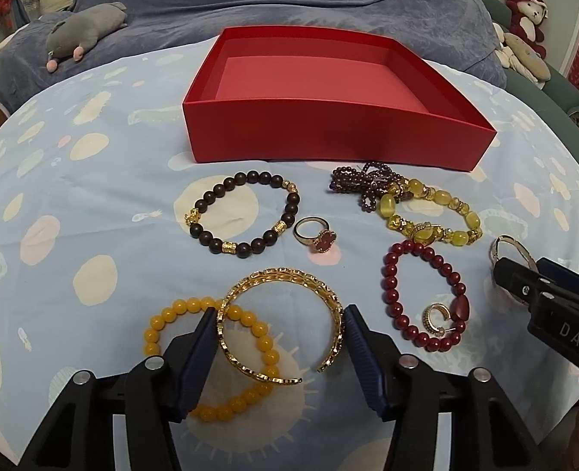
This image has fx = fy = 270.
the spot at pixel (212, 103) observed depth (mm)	137
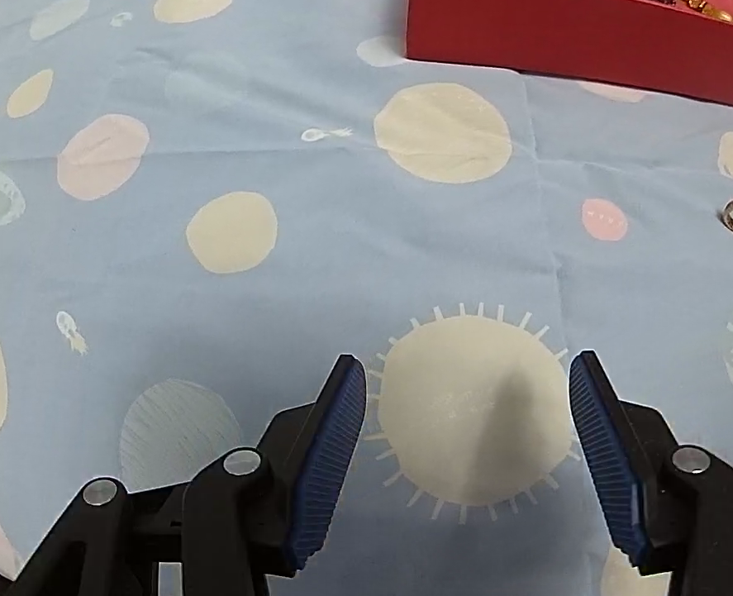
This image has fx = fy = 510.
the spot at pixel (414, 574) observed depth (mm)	134
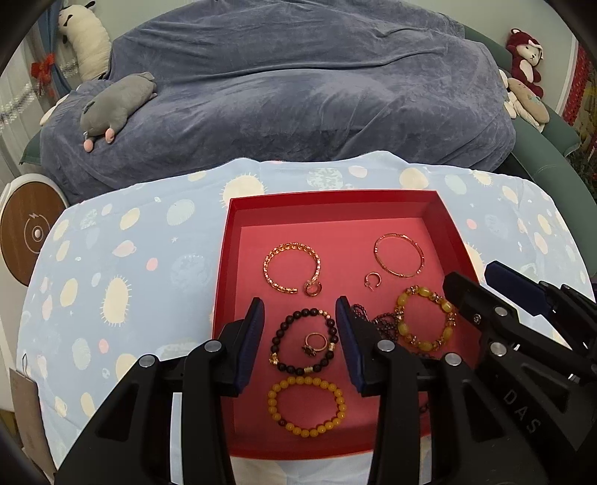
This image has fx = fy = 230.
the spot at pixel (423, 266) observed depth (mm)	233
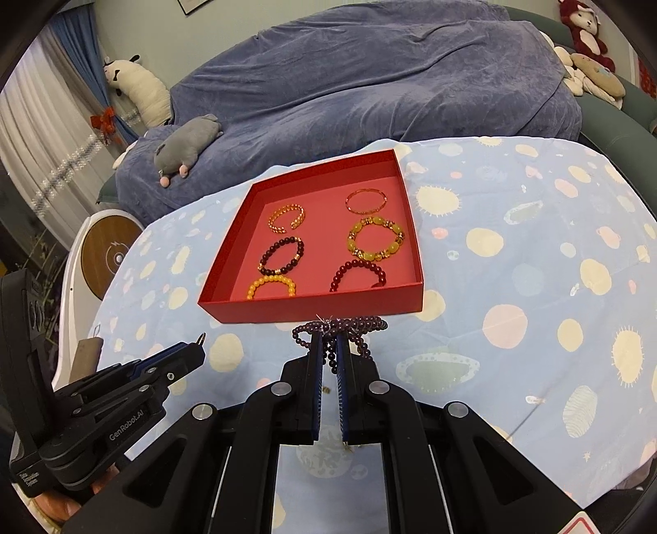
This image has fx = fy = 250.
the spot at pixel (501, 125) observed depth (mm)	634
